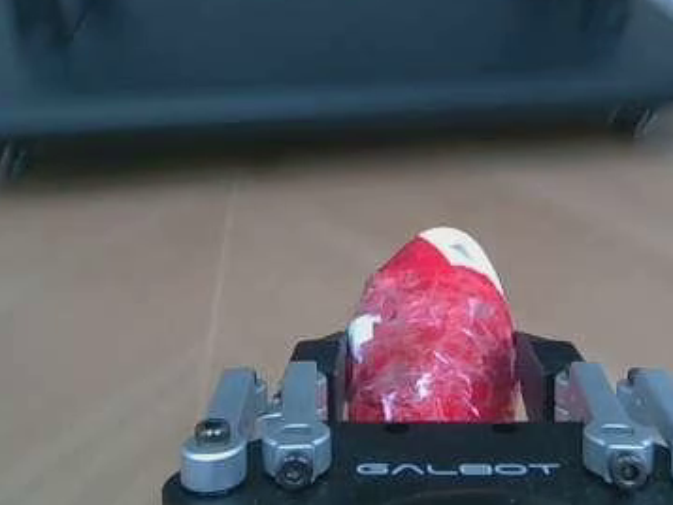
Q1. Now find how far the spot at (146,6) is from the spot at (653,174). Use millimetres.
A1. 495 mm

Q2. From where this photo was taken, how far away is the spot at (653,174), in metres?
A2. 0.603 m

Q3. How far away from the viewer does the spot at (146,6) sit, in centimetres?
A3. 70.9 cm

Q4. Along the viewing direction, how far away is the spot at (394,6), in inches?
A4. 27.1 in

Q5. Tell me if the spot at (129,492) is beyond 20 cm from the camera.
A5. Yep

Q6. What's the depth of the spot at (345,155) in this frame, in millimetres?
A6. 644 mm

